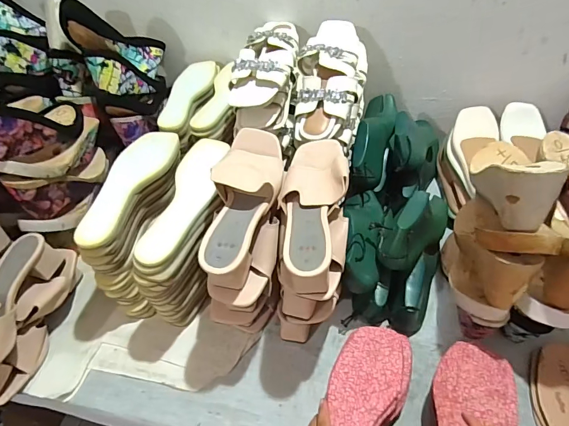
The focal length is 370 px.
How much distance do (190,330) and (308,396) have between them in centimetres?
22.1

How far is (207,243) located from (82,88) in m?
0.514

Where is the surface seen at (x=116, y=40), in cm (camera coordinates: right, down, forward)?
(-31.2, -31.9, 68.9)

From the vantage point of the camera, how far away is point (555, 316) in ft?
1.569

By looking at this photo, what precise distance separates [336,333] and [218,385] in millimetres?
203

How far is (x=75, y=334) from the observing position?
2.100 feet

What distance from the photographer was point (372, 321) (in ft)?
1.956

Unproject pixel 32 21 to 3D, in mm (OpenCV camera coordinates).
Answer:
(-492, -374, 726)

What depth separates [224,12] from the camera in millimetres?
745

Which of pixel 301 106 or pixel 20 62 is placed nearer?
pixel 301 106

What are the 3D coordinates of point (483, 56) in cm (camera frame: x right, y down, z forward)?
(37.9, -29.8, 70.6)

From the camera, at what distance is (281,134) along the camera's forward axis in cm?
70.8

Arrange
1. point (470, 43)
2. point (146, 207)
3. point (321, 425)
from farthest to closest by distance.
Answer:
1. point (470, 43)
2. point (146, 207)
3. point (321, 425)

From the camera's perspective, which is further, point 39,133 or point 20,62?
point 20,62

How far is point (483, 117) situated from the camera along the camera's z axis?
0.748 meters

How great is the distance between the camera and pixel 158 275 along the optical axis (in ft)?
1.614

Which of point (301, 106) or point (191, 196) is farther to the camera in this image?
point (301, 106)

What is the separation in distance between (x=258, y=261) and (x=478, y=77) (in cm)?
59.0

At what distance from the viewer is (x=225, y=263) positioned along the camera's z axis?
17.10 inches

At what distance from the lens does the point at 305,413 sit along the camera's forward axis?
0.537m

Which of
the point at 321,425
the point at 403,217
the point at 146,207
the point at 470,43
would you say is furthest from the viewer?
the point at 470,43

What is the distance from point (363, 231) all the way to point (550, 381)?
33.6 centimetres

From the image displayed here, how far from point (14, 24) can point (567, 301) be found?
101.6 centimetres
